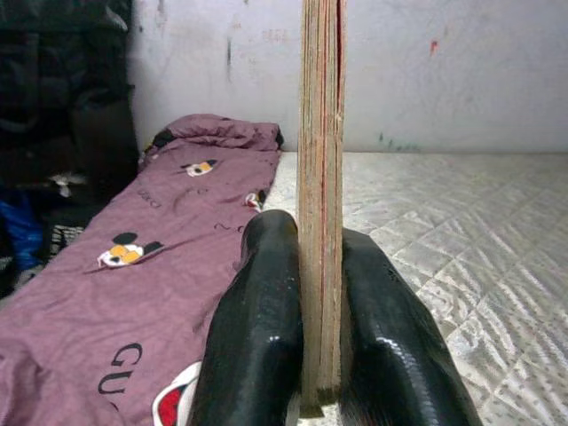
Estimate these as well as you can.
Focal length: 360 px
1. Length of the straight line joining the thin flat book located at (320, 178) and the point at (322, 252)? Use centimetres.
roughly 1.5 cm
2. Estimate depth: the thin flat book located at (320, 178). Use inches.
roughly 2.9 in
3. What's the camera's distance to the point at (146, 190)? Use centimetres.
roughly 105.4 cm
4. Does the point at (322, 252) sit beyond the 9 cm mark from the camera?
no
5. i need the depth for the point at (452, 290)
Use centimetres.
roughly 69.0 cm
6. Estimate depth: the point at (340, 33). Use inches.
roughly 3.2 in
